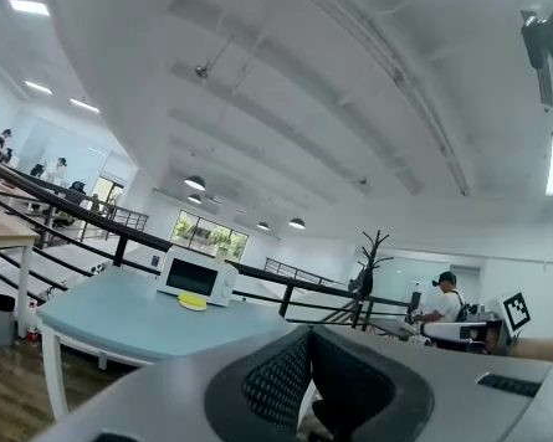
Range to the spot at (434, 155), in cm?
259.1 centimetres from the camera.
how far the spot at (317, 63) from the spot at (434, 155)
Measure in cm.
I get 252.3 centimetres.
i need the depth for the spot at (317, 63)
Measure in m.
It's 2.157 metres away.
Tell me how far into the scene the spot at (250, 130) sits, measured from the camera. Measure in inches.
Around 172.1 inches.
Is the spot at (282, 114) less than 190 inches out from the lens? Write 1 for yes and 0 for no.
1
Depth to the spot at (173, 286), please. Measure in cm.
It's about 100.9 centimetres away.
